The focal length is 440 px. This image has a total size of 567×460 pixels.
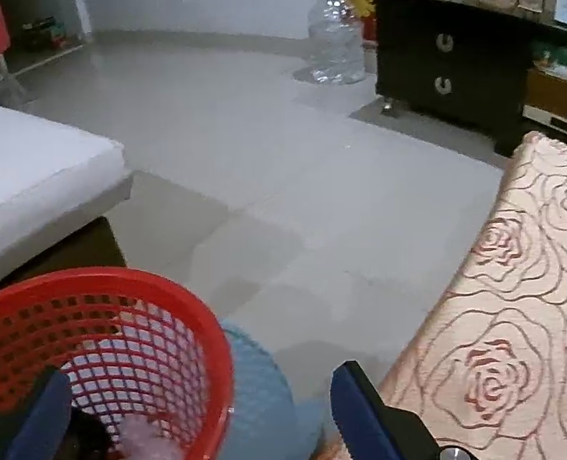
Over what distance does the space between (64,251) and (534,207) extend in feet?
1.82

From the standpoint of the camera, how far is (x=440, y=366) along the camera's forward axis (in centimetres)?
26.7

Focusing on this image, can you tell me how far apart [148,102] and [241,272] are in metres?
1.21

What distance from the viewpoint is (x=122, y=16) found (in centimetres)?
284.6

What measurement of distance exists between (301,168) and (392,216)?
32.4 cm

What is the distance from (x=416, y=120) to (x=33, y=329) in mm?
1434

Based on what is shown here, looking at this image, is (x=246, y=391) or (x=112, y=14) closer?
(x=246, y=391)

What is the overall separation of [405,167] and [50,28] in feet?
11.69

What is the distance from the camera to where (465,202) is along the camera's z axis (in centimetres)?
109.5

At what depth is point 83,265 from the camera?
558 millimetres

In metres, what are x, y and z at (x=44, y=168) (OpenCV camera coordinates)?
(-0.282, -0.079, 0.473)

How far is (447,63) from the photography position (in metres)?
1.24

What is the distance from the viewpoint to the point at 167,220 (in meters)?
1.11

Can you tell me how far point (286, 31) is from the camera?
212.6cm

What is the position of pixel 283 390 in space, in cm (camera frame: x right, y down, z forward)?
(0.3, 14.6, 38.8)

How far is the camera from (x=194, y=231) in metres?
1.07

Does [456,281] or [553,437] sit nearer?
[553,437]

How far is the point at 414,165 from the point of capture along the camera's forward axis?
48.83 inches

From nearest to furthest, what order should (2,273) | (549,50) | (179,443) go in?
(179,443) → (2,273) → (549,50)

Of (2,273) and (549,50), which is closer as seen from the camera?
(2,273)

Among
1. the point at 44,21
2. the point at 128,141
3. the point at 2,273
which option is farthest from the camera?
the point at 44,21

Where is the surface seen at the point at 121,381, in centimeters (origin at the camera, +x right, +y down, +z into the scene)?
(-11.9, 11.4, 30.3)

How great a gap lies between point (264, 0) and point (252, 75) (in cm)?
50.2
